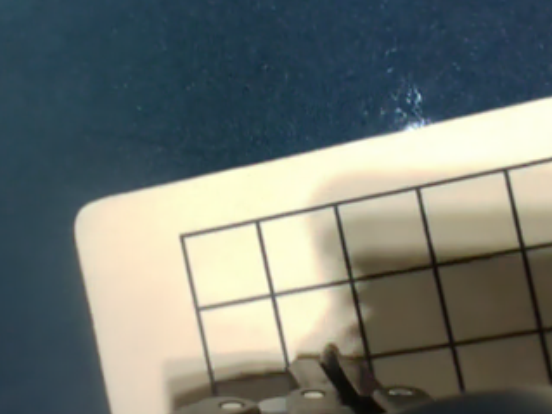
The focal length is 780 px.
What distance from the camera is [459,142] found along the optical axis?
0.228m

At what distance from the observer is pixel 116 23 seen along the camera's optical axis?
240mm

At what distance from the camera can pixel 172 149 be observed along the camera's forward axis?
23.9cm

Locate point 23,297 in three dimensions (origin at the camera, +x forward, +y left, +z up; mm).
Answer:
(246, 81, -29)

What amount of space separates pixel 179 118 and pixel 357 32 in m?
0.059

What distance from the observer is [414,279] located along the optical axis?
230mm

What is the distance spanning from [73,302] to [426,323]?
108mm

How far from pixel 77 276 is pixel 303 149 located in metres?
0.082

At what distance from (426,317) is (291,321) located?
3.9 cm

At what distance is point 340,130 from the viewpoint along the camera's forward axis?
0.233 metres

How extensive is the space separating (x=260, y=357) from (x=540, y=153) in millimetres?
99

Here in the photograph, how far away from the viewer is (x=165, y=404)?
9.49 inches

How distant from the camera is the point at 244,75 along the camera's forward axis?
0.236m

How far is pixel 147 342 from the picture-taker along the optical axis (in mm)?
241

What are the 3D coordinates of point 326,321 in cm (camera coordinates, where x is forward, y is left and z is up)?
(23.4, -1.5, -3.4)

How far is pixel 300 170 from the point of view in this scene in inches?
9.19

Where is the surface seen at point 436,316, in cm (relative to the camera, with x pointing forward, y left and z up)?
(23.0, -4.6, -3.1)

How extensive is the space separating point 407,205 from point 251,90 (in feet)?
0.186
